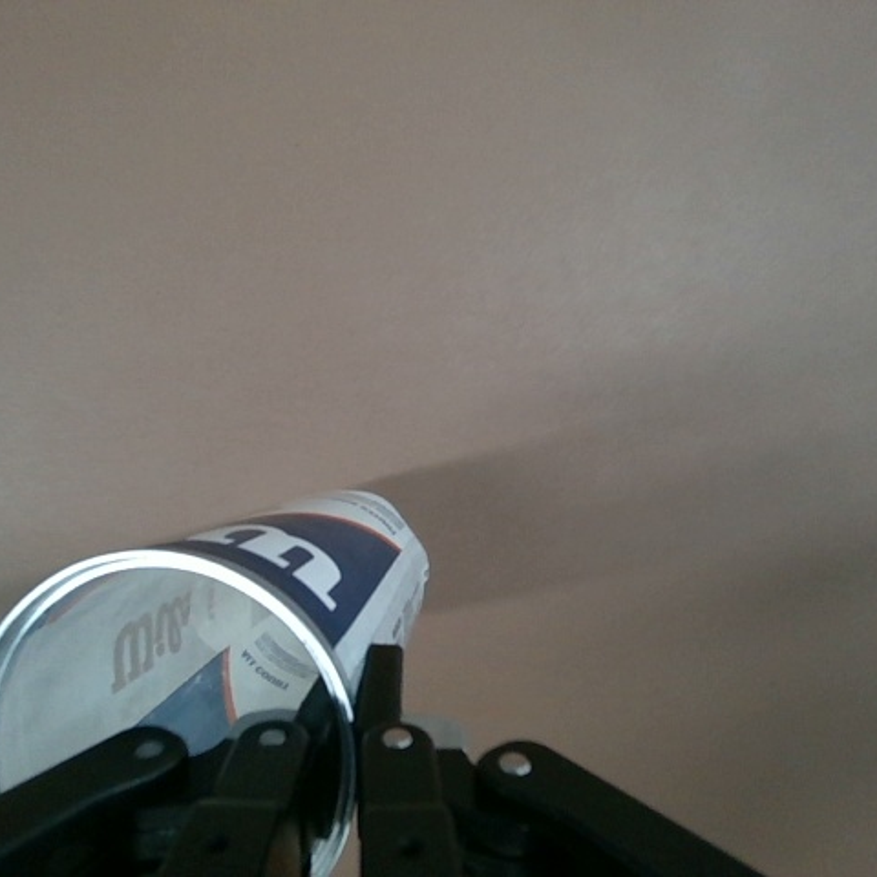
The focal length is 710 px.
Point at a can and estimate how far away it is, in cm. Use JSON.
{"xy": [207, 631], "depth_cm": 21.3}
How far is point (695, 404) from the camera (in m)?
0.389
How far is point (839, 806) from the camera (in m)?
0.406
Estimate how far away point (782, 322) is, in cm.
39.4
